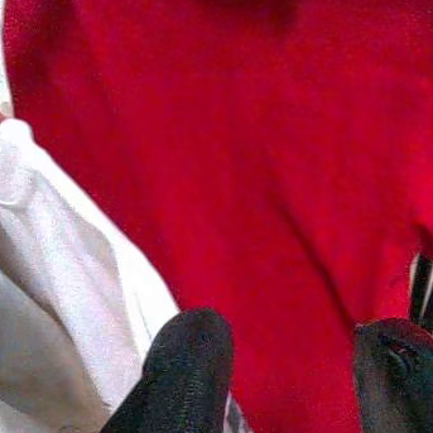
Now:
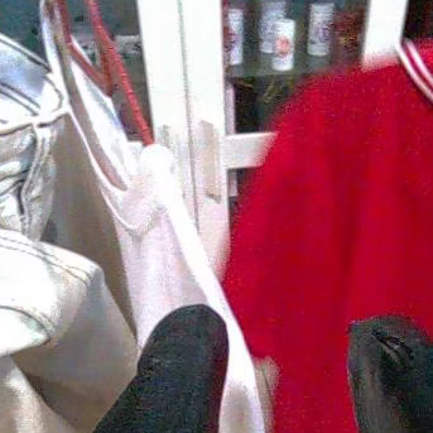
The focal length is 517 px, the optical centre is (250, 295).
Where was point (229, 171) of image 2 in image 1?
hidden
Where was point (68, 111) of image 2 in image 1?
out of view
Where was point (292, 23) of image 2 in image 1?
out of view
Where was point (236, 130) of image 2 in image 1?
hidden
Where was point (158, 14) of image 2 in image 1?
out of view
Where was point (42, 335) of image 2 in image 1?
out of view
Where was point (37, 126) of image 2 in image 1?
out of view
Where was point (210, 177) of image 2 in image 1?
hidden
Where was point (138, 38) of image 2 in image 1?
out of view
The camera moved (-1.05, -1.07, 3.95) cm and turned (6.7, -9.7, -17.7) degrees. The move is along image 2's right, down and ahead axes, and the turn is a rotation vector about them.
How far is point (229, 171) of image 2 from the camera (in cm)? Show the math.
Match in image 1: hidden, so can't triangulate
Depth ≈ 89.8 cm
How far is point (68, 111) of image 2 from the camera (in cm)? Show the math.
Match in image 1: out of view, so can't triangulate
Depth ≈ 26.9 cm
